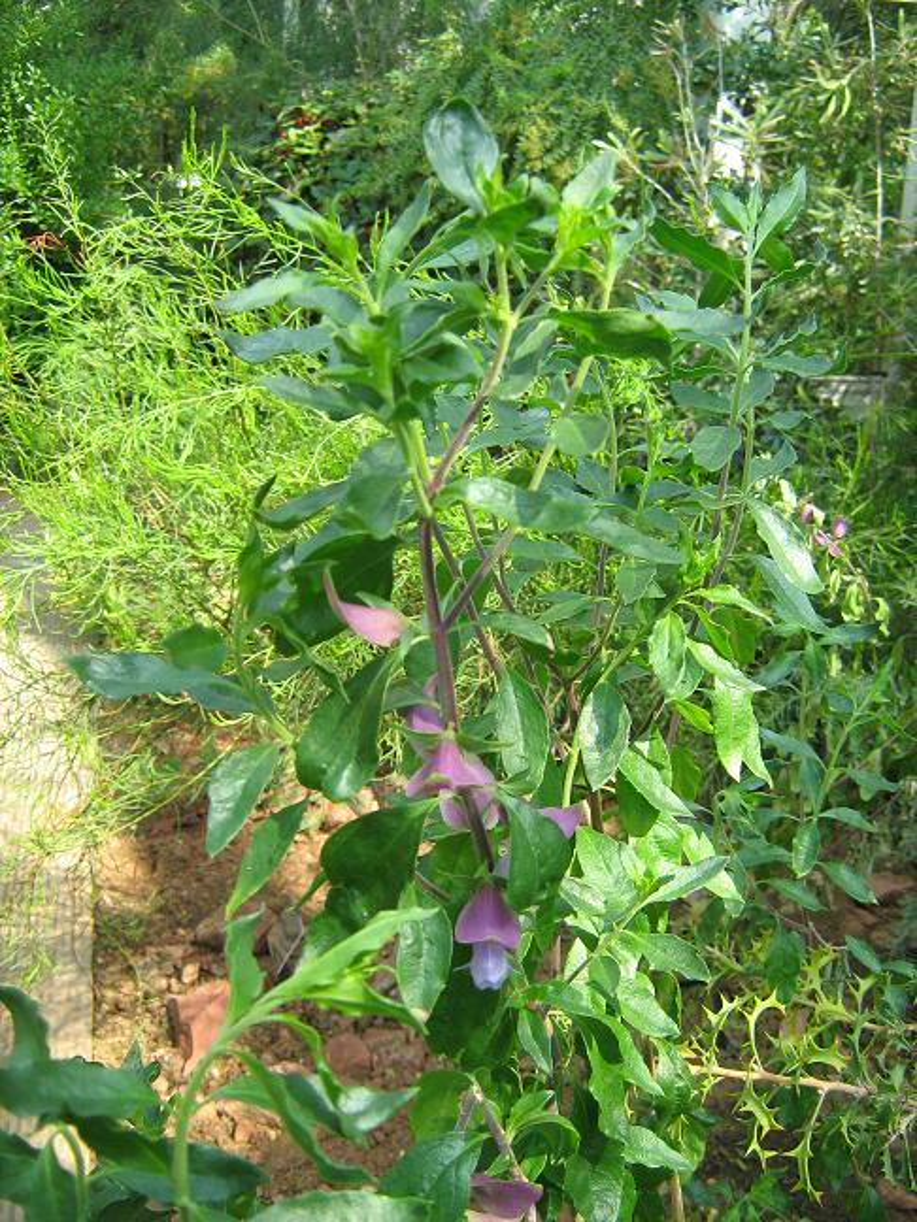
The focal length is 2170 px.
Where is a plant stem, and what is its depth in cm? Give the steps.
Position in the image: (533, 481)
Opposite edges: (450, 625), (612, 266)
Span in pixels = √((612 - 450)² + (625 - 266)²) = 394 px
Actual span ≈ 15.5 cm
Distance from the camera = focal length · actual span / span in pixels = 2170 · 15.5 / 394 = 85.4 cm
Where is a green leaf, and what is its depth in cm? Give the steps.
Position in the image: (157, 681)
Opposite edges: (68, 664), (257, 708)
Span in pixels = √((257 - 68)² + (708 - 664)²) = 194 px
Actual span ≈ 7.3 cm
Distance from the camera = focal length · actual span / span in pixels = 2170 · 7.3 / 194 = 81.7 cm
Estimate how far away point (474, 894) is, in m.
0.898
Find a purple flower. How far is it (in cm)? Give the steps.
Position in the image: (487, 936)
Opposite edges: (485, 887), (491, 987)
Span in pixels = √((491 - 485)² + (987 - 887)²) = 100 px
Actual span ≈ 4.1 cm
Distance from the camera = focal length · actual span / span in pixels = 2170 · 4.1 / 100 = 89.0 cm
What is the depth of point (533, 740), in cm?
93.5
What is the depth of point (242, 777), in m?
0.816
